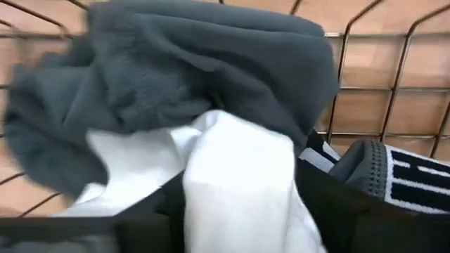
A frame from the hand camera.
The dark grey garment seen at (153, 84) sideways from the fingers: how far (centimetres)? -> left: 4.4
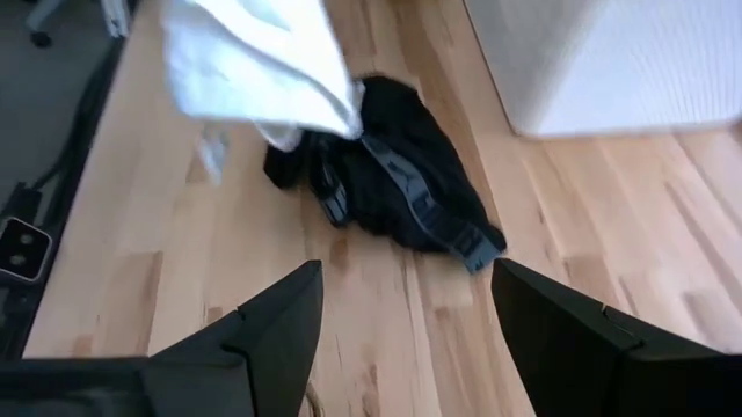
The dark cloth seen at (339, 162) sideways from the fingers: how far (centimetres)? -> left: 4.5
